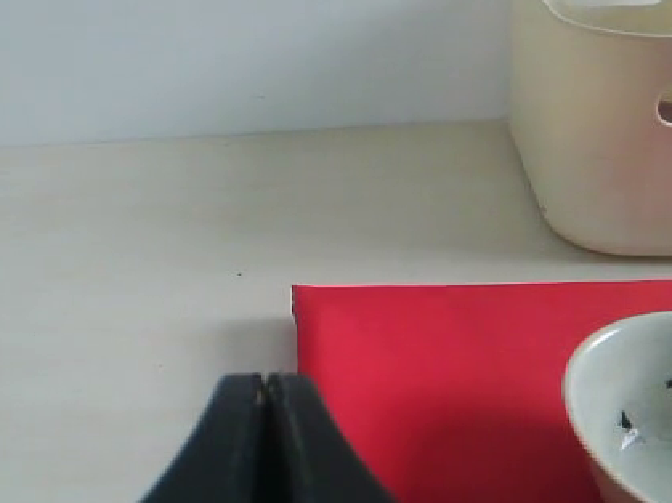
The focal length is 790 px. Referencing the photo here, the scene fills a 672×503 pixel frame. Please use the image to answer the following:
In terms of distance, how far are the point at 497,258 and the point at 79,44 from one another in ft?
1.225

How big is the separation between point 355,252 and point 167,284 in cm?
12.2

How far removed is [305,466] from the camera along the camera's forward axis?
0.089 metres

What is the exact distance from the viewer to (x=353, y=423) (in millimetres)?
366

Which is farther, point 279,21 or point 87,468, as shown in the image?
point 279,21

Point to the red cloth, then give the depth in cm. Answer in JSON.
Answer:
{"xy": [427, 385], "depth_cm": 38.7}

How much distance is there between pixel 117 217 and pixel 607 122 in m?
0.329

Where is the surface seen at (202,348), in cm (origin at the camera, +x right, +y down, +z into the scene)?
(-7.4, 5.4, 43.3)

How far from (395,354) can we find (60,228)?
0.907ft

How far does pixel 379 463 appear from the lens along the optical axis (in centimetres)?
34.9

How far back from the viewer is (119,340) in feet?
1.448

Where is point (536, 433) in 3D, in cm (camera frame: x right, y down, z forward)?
(8.8, 8.0, 36.4)

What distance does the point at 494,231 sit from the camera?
1.740ft

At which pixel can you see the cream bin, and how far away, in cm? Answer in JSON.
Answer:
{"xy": [635, 112], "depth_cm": 43.9}

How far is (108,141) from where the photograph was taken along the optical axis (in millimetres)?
673

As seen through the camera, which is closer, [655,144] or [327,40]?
[655,144]

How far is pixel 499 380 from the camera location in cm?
39.1

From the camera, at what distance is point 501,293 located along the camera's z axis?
0.447 m

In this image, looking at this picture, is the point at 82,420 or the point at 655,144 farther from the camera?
the point at 655,144
